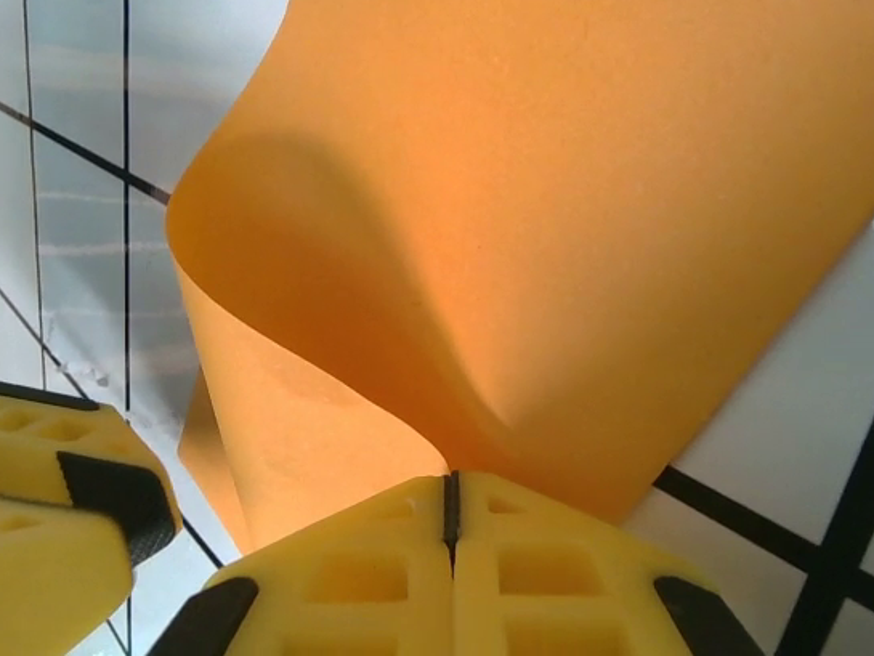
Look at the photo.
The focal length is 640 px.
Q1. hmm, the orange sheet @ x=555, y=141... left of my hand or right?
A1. Right, no doubt.

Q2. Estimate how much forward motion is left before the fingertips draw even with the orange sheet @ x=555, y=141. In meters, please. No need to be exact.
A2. That'd be 0.02 m.

